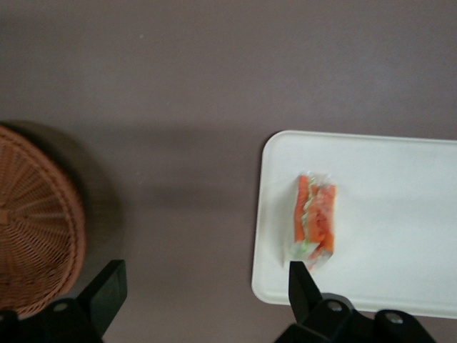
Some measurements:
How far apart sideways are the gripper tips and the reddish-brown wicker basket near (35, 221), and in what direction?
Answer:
left 27.8 centimetres
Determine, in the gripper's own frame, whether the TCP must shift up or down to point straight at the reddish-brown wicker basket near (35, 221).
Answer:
down
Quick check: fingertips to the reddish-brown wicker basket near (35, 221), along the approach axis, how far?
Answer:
approximately 24.3 centimetres
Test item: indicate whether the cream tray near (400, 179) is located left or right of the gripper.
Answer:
right
